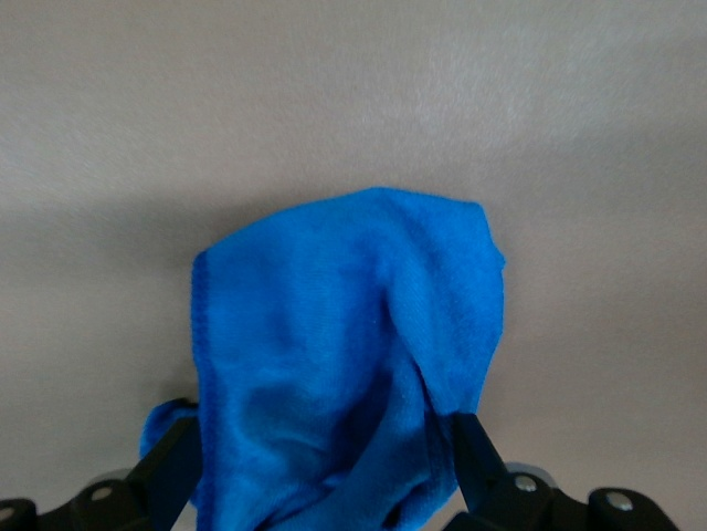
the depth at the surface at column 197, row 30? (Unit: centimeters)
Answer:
14
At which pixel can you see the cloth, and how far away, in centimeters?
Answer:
column 354, row 320, 14 cm
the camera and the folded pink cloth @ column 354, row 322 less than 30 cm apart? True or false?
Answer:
folded pink cloth not visible
